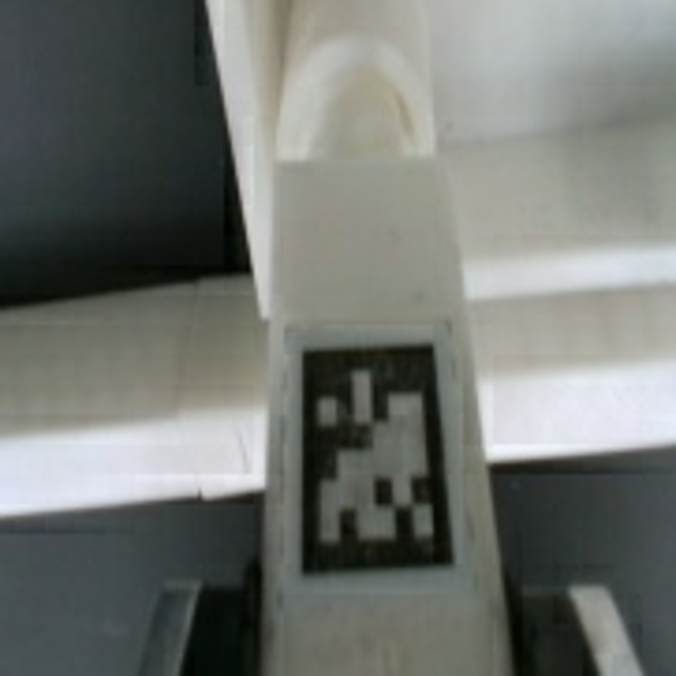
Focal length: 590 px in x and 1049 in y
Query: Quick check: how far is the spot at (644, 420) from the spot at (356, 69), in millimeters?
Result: 96 mm
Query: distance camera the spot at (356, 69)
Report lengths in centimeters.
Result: About 10.5 cm from the camera.
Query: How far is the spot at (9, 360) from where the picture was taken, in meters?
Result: Roughly 0.176 m from the viewpoint.
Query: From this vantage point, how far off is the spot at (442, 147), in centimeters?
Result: Somewhere near 15.0 cm.
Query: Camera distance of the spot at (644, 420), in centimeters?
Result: Maybe 15.1 cm.
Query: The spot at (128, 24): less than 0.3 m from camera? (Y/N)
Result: Y.
